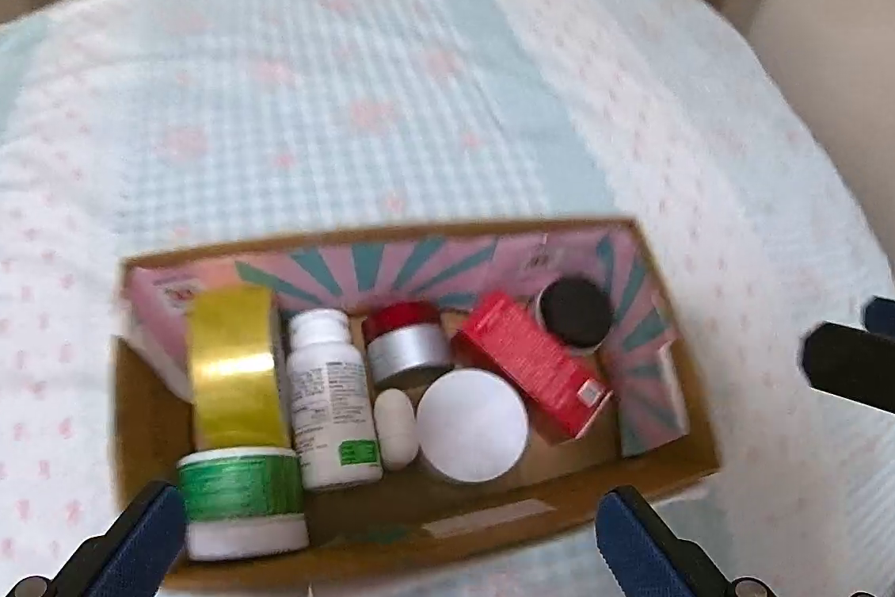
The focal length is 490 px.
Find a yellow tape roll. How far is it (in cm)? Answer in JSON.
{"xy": [236, 334], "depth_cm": 22.3}
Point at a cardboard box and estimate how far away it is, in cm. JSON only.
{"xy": [650, 438], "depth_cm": 27.0}
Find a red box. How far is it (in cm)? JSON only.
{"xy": [500, 338], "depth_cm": 28.8}
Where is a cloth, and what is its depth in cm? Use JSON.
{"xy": [315, 87], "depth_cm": 39.0}
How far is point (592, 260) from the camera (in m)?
0.300
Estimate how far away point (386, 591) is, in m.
0.190
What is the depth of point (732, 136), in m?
0.429
